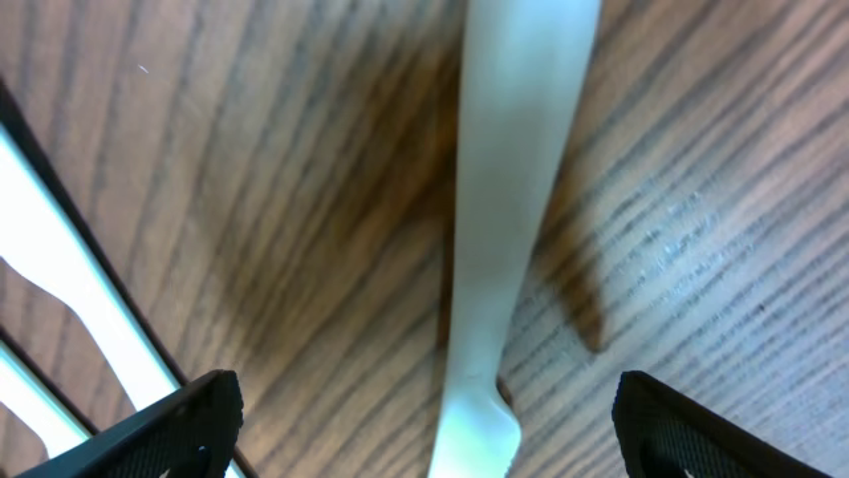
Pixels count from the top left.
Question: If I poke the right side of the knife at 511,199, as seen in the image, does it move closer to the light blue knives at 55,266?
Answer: yes

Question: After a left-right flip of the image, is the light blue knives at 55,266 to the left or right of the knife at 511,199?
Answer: right

